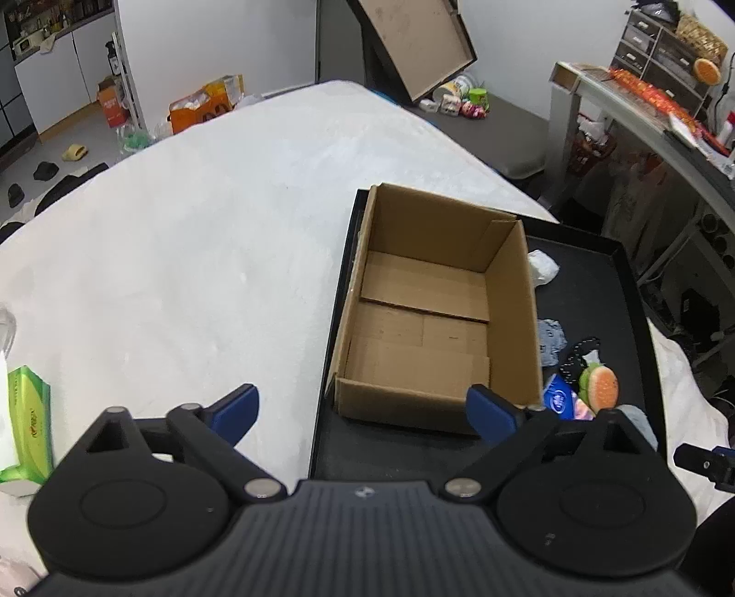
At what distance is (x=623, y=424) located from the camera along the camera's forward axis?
7.2 cm

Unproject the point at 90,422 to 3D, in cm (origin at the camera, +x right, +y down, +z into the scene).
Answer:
(-29.2, 12.4, 26.3)

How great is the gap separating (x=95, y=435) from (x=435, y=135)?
646mm

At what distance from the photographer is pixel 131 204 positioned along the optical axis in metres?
0.44

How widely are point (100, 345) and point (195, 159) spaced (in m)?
0.36

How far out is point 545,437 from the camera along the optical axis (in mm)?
74

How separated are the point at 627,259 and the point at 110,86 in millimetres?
2354

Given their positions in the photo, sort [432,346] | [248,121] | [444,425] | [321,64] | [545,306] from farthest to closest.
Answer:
[321,64]
[248,121]
[545,306]
[432,346]
[444,425]

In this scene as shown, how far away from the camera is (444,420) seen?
0.25m

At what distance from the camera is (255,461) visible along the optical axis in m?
0.27

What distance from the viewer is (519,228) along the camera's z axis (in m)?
0.31

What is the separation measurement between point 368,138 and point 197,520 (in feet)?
1.99

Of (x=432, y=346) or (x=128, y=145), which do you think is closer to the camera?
(x=432, y=346)

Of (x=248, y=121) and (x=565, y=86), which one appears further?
(x=248, y=121)

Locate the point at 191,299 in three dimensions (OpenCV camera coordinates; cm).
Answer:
(-19.7, -0.9, 35.7)

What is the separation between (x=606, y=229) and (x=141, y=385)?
0.95 m

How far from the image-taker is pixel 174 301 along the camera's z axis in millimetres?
353

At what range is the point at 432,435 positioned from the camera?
11.69 inches

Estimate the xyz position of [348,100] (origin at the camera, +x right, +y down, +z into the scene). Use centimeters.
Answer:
(-3.0, -43.9, 62.9)

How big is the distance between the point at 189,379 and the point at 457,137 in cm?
66.4

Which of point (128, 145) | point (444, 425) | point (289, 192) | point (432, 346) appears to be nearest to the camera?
point (444, 425)

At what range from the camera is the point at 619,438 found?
0.232ft

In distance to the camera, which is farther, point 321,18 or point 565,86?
point 321,18
